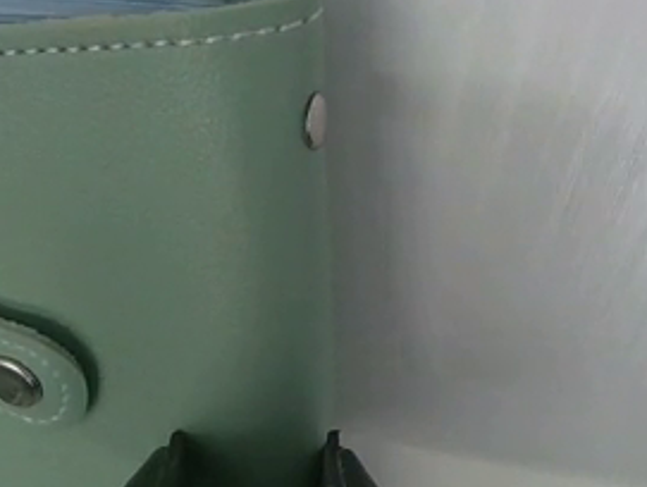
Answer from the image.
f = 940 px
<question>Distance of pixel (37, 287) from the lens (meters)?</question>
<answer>approx. 0.137 metres</answer>
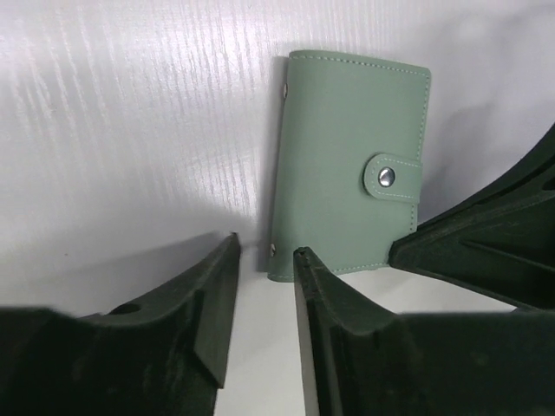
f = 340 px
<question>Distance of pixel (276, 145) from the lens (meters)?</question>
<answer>approx. 0.157 metres</answer>
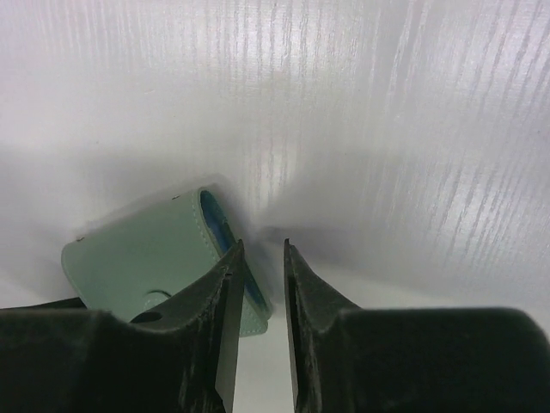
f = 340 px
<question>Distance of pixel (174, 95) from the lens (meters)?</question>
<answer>approx. 0.150 metres</answer>
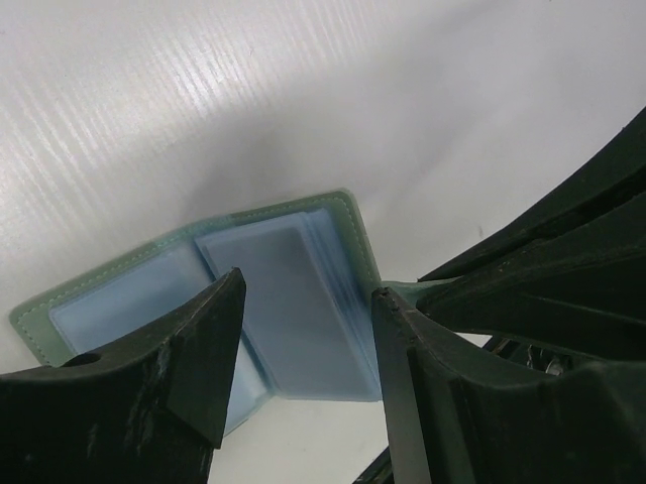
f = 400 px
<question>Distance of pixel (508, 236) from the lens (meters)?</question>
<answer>approx. 0.129 metres</answer>
